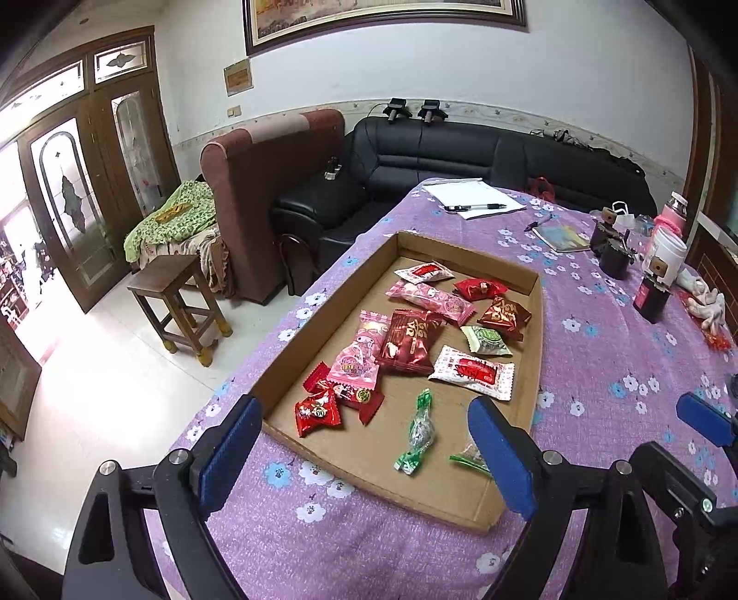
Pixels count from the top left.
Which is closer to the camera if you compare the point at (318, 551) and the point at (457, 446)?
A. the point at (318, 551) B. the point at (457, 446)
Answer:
A
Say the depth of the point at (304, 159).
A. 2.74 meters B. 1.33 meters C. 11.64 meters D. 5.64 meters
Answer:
B
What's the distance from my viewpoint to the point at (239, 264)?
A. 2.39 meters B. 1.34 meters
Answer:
B
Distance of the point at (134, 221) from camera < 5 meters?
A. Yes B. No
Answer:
A
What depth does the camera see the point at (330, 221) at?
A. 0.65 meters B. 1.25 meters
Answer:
B
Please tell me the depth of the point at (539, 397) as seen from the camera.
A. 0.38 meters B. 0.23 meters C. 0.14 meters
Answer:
B
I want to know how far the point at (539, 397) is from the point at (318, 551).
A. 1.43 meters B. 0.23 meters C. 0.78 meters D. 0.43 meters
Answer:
B
